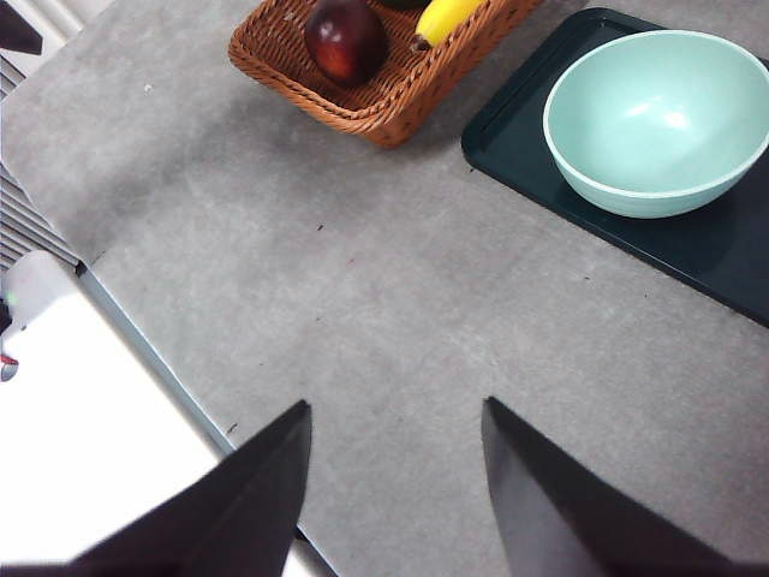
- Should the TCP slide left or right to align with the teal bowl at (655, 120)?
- right
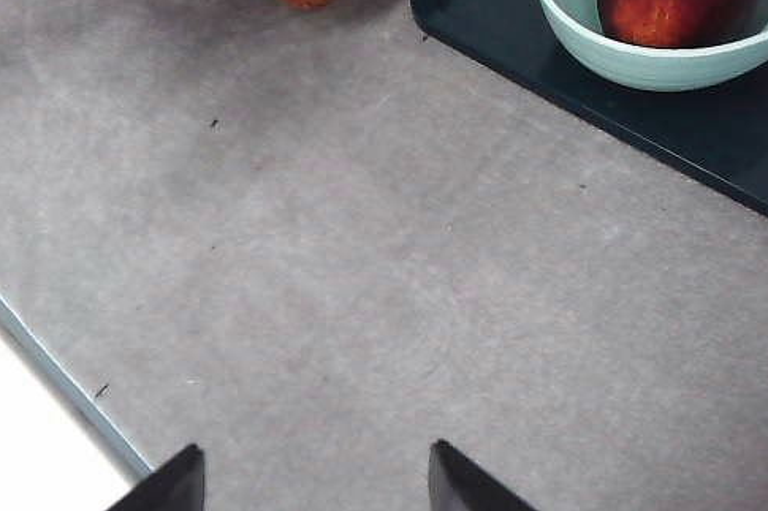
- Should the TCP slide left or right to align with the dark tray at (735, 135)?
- right
